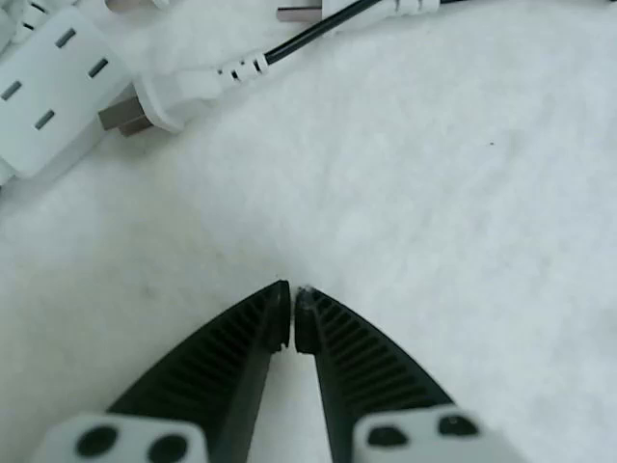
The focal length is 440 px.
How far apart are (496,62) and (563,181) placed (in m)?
0.04

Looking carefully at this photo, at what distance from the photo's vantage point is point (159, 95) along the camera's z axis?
137 millimetres

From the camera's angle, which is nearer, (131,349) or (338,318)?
(338,318)

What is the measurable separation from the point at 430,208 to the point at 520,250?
2.9cm

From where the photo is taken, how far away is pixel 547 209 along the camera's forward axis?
5.32 inches

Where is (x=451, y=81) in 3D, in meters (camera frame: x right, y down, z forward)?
(0.048, -0.046, 0.141)

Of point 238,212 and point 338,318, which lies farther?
point 238,212

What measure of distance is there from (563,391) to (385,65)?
11.3 centimetres

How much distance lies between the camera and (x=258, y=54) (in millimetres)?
144

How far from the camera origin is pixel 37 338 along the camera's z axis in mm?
142

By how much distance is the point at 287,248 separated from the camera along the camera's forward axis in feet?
0.46

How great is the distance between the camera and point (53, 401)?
139mm

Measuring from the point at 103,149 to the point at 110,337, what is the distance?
6.1 centimetres

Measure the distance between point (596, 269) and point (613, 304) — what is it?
0.44 inches

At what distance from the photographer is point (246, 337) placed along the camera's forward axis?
4.09 inches

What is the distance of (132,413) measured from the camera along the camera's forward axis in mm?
79

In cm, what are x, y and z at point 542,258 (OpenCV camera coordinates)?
(7.3, 1.0, 13.4)

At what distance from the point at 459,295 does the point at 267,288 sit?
0.06m

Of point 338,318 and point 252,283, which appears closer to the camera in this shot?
point 338,318

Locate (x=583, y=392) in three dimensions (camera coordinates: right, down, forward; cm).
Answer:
(8.2, 4.9, 12.9)

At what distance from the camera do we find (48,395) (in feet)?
0.46
